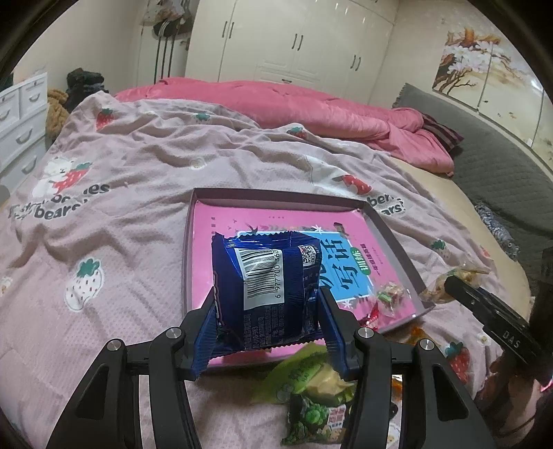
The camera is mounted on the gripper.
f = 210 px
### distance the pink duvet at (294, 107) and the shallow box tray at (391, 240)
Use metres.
0.575m

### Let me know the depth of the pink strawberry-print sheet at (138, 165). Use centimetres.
30.2cm

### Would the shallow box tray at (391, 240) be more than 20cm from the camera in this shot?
yes

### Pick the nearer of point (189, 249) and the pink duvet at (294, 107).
point (189, 249)

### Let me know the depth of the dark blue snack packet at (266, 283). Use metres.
0.096m

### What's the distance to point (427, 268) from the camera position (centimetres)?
32.7cm

